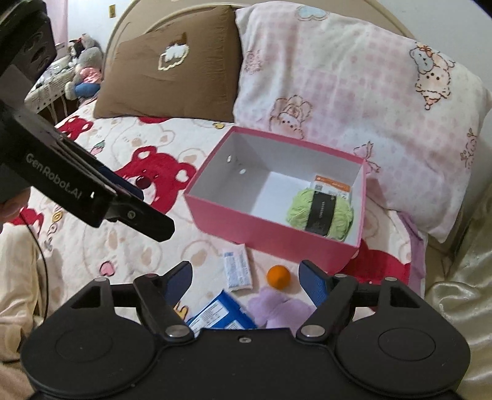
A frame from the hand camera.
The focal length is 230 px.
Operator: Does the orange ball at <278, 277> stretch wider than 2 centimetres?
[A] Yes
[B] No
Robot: [A] Yes
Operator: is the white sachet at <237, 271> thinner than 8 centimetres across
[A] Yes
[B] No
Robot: [A] Yes
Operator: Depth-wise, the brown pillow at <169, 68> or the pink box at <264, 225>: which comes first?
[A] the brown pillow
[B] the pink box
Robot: [B] the pink box
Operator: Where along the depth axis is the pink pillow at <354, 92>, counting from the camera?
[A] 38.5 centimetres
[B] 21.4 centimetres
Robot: [A] 38.5 centimetres
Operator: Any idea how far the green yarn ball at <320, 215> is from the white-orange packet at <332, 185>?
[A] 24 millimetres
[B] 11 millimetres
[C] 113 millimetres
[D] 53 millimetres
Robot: [C] 113 millimetres
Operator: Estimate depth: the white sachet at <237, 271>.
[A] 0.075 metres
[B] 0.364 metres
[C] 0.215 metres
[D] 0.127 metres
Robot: [B] 0.364 metres
